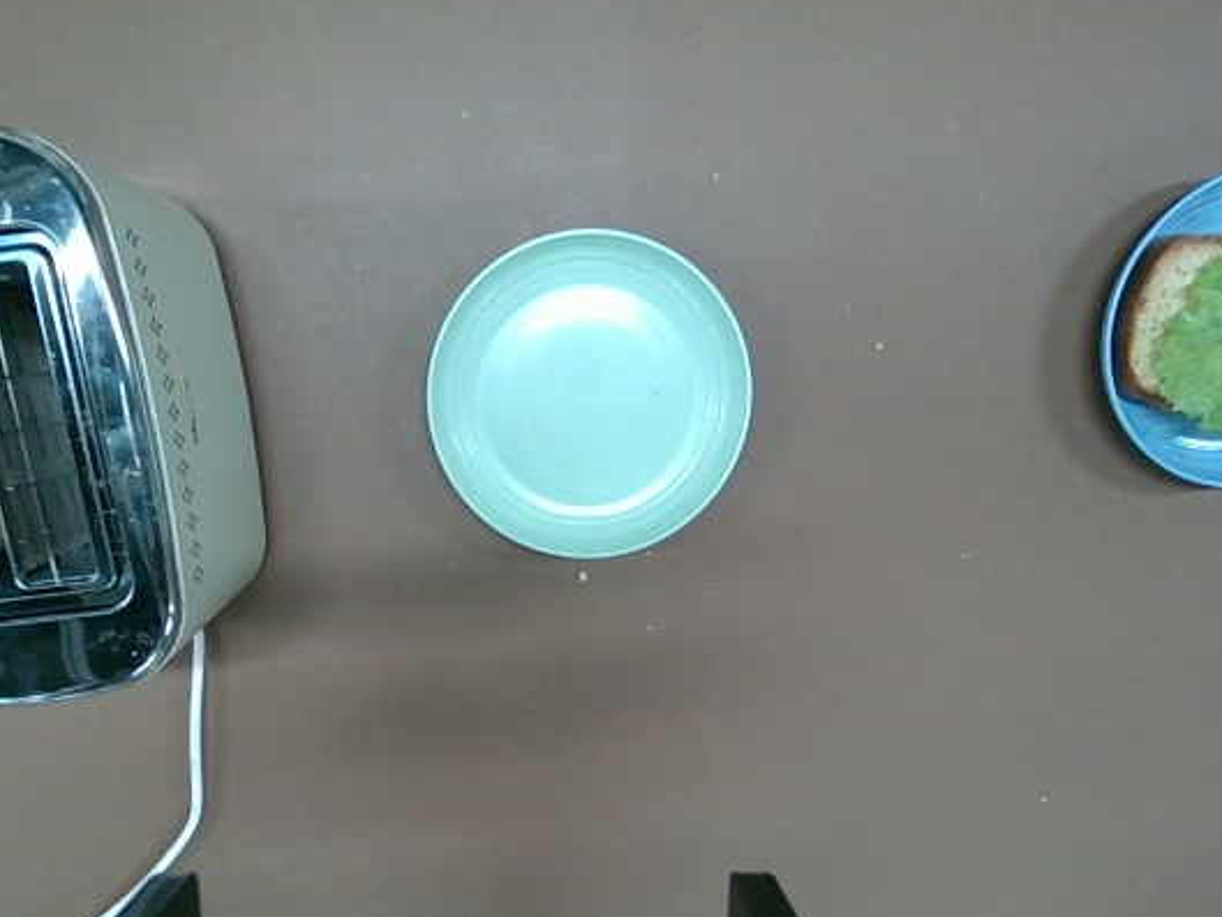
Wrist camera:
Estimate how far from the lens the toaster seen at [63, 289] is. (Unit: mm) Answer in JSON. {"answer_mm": 371}
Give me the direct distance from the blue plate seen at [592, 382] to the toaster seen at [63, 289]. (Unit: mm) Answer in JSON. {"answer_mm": 303}
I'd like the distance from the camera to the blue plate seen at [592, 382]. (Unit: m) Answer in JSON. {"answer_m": 0.562}
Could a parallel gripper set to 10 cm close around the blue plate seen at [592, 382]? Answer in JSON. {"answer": false}
